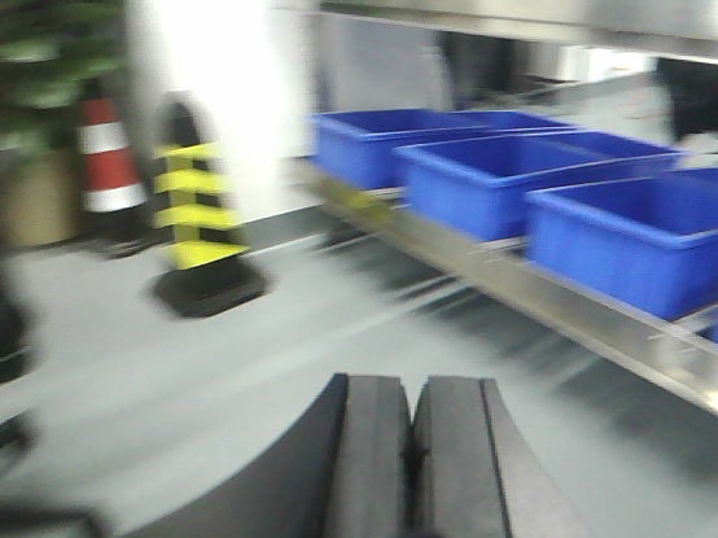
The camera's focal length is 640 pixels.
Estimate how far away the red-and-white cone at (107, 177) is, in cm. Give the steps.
Actual size ≈ 51.6 cm
Endpoints: (82, 103), (133, 251)
Size in pixels = √((133 − 82)² + (251 − 103)²) = 157 px
Distance from the camera = focal length × actual size / size in pixels = 640 × 51.6 / 157 = 210.3 cm
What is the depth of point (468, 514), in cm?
9.0
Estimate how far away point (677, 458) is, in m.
1.387
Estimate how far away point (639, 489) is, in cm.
131.0
